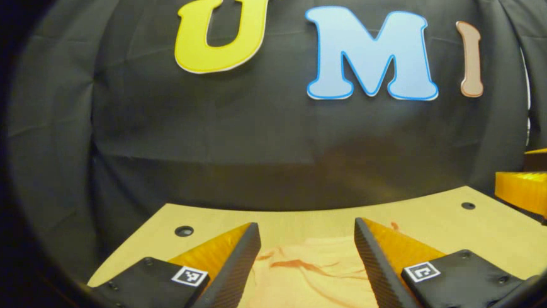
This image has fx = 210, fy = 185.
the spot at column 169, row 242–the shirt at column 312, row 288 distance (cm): 37.1
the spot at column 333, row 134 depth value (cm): 51.2
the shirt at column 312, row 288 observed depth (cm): 29.8
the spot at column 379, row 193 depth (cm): 55.8
